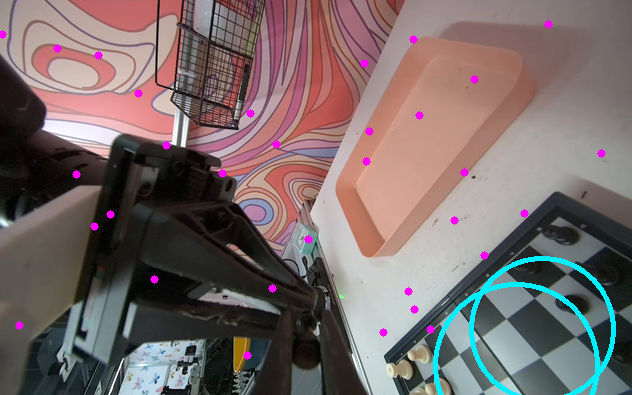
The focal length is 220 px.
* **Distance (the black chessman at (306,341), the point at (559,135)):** 26.7 centimeters
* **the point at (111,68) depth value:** 45.3 centimeters
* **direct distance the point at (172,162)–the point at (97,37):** 52.6 centimeters
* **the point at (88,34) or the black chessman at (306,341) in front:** The black chessman at (306,341)
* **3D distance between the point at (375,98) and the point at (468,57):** 20.4 centimeters
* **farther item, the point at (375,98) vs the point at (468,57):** The point at (375,98)
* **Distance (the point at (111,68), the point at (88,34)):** 5.5 centimeters
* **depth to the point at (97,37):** 42.5 centimeters
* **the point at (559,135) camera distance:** 19.4 centimeters
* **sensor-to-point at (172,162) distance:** 11.7 centimeters
